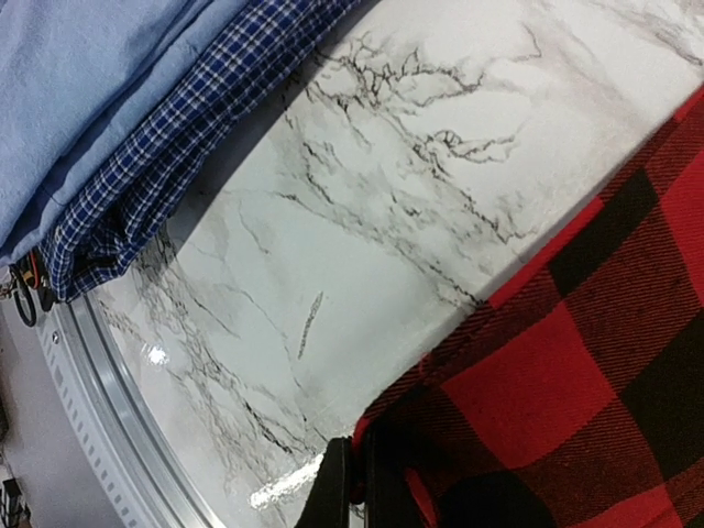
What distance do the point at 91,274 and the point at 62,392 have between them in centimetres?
19.6

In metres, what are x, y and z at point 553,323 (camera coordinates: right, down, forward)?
(0.063, 0.019, 0.101)

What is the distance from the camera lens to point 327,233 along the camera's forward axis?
0.469ft

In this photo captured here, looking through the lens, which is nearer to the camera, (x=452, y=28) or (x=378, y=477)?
(x=378, y=477)

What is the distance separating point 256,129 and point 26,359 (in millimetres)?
363

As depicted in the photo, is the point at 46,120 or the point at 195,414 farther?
the point at 195,414

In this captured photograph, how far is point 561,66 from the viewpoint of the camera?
0.349ft

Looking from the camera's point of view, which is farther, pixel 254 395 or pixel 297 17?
pixel 254 395

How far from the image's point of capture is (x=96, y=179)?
0.384 feet

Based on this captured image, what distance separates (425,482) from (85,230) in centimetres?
15.2

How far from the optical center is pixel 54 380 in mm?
257

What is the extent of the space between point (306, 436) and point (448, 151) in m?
0.12

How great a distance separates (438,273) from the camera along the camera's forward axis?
12.4 centimetres

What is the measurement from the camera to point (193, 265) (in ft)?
0.57

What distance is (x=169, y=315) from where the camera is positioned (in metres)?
0.18

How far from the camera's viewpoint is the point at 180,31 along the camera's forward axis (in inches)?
4.07

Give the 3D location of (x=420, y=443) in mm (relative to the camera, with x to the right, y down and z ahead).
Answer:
(26, 60, 114)
